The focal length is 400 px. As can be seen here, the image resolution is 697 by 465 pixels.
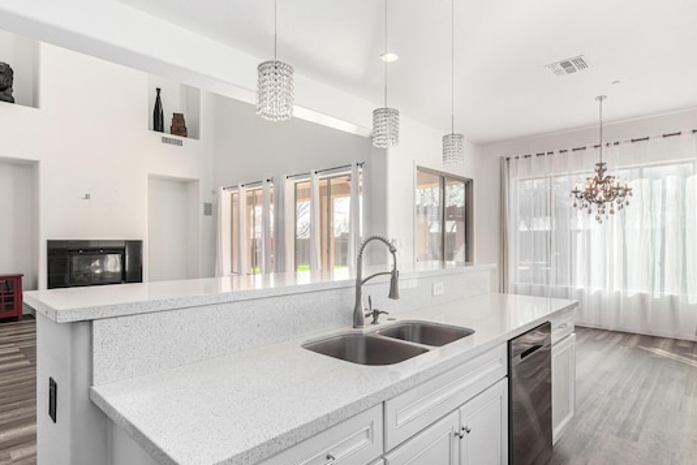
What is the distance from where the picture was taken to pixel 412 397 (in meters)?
1.25

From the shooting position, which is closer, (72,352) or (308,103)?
(72,352)

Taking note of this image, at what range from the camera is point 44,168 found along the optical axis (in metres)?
6.08

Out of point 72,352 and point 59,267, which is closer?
point 72,352

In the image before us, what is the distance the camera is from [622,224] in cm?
518

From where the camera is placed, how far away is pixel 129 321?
4.07 feet

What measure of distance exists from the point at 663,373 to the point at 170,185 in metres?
8.03

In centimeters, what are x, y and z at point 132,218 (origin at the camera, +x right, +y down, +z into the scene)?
(-371, -24, 696)

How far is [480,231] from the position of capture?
661 centimetres

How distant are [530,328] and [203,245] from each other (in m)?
6.91

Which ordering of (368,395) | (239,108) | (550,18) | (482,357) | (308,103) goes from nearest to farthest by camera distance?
(368,395), (482,357), (550,18), (308,103), (239,108)

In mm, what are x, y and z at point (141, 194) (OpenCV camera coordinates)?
(-3612, -657, 7078)

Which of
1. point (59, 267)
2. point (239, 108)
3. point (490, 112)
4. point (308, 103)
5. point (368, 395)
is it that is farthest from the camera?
point (239, 108)

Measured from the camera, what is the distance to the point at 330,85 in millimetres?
4181

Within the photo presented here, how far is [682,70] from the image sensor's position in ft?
12.2

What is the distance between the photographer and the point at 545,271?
582 cm

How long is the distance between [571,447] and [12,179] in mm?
7929

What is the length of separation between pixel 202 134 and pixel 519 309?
7146 mm

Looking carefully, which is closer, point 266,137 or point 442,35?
point 442,35

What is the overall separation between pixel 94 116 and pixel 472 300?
6.70m

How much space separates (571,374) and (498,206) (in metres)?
4.16

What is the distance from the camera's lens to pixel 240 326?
1.52 meters

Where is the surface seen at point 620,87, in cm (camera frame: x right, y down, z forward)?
(286, -152, 414)
